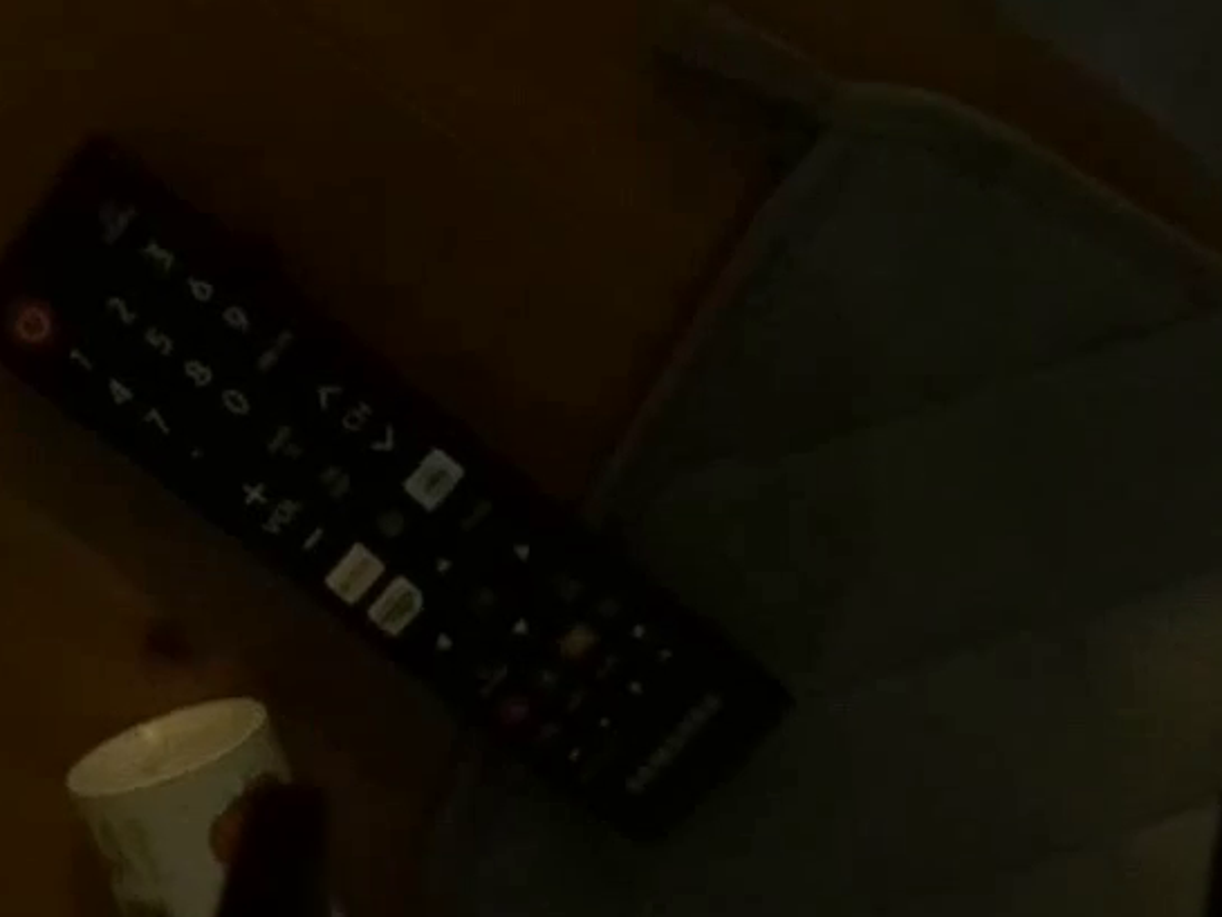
(1) Find the true width of the black remote control located at column 377, row 487.
Solution: 4.2 centimetres.
(2) real length of the black remote control located at column 377, row 487?
Solution: 17.3 centimetres.
(3) Distance of the black remote control located at column 377, row 487 from the lens?
Solution: 30.2 centimetres.
